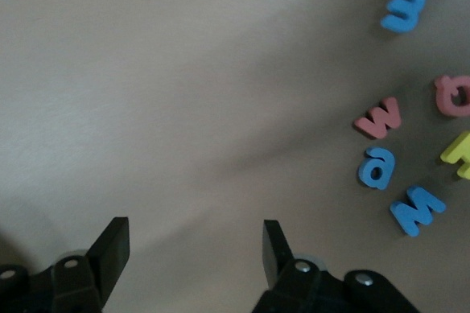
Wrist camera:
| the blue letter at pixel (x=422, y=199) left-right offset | Right 18cm |
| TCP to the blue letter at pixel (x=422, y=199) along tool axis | 9cm |
